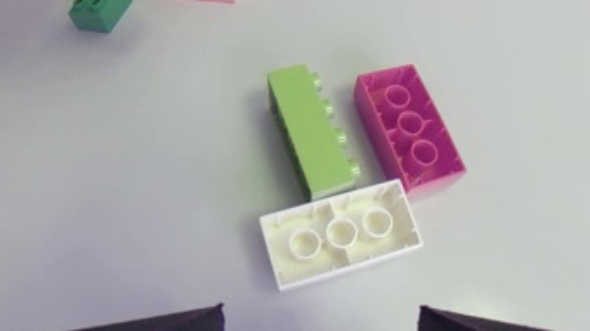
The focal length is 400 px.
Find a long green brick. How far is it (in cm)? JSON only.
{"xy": [328, 170], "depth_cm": 16.1}
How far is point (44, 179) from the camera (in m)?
0.18
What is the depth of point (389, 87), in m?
0.18
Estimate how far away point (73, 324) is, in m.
0.16
